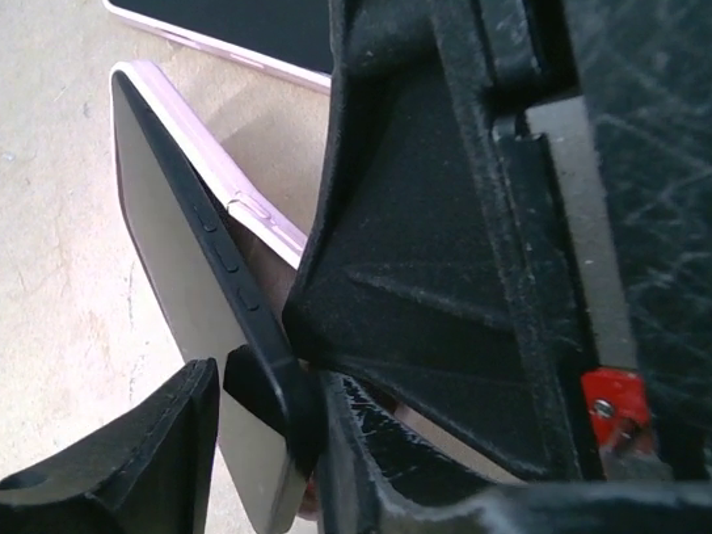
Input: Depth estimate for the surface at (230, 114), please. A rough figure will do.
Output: 23 centimeters
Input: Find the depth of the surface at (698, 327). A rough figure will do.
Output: 5 centimeters
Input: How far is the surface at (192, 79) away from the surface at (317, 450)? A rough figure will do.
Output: 18 centimeters
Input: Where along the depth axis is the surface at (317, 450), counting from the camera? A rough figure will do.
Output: 12 centimeters
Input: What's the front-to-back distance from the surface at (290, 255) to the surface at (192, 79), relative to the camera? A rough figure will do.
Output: 10 centimeters
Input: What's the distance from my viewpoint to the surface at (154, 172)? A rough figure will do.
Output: 16 centimeters
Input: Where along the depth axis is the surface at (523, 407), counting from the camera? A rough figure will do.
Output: 8 centimeters
